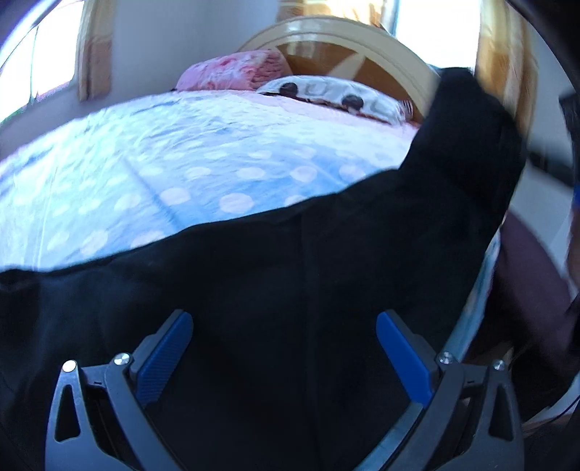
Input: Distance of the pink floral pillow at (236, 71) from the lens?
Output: I'd say 32.8in.
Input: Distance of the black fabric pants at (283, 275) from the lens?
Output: I'd say 5.7in.
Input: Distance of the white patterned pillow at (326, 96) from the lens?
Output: I'd say 26.5in.
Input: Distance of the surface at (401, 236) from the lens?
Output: I'd say 6.8in.
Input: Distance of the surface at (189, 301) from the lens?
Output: I'd say 4.5in.
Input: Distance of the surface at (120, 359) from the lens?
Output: I'd say 2.3in.
